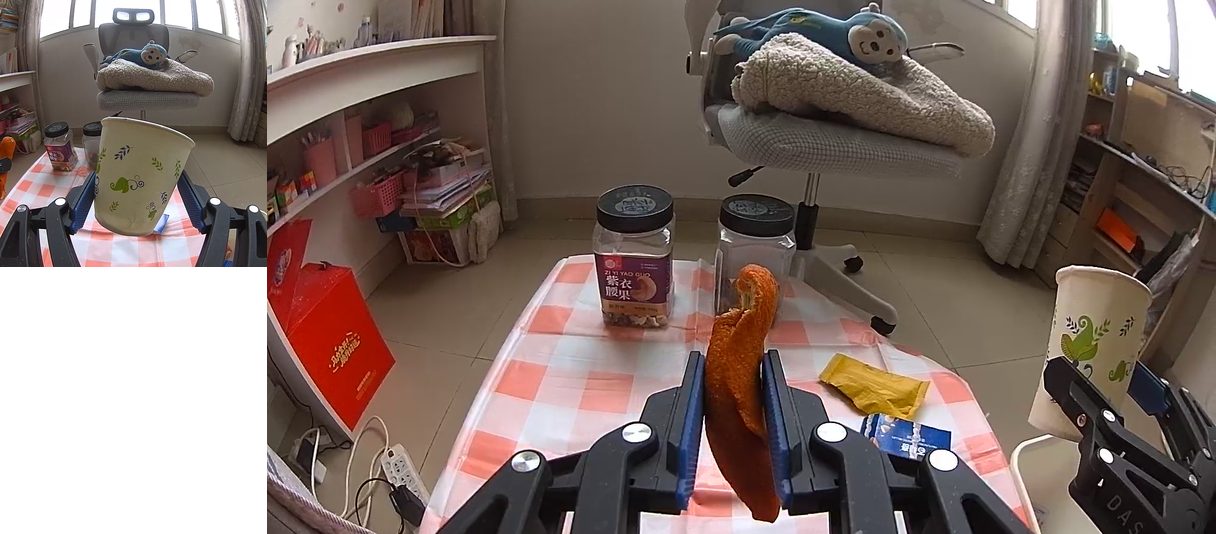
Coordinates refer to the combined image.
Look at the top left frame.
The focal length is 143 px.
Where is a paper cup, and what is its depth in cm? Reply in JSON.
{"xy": [140, 183], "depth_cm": 8.5}
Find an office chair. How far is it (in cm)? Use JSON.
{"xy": [147, 99], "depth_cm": 53.1}
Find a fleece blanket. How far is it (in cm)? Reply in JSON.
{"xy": [154, 79], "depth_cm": 53.0}
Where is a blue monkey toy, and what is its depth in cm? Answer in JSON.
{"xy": [138, 55], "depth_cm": 58.1}
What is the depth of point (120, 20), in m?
0.774
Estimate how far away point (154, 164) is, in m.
0.086
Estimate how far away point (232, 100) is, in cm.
127.8
